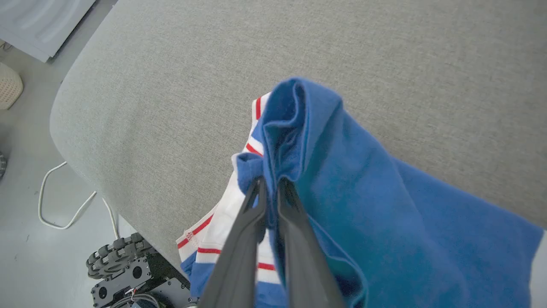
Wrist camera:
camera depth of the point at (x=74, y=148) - 32.4 centimetres.
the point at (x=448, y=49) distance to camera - 17.3 centimetres.
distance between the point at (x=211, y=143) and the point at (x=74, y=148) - 27.2 centimetres.
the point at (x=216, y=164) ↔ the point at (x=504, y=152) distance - 23.3 centimetres.
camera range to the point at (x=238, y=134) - 21.1 centimetres.
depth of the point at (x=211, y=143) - 22.1 centimetres.
